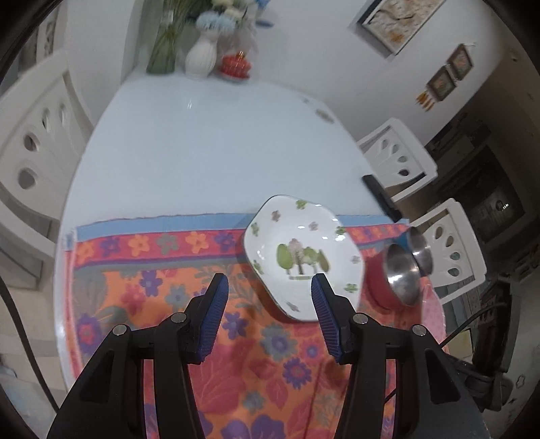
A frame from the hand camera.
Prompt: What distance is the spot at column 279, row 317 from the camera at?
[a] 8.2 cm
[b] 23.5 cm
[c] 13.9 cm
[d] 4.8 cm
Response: b

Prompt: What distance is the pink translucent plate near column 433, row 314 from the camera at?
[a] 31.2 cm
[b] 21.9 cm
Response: a

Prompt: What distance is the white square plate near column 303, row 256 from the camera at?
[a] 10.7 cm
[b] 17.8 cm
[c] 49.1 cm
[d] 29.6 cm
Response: d

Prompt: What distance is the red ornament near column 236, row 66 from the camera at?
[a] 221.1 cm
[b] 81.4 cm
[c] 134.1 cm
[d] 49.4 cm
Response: d

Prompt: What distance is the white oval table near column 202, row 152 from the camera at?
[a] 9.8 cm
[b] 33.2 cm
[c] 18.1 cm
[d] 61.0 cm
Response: b

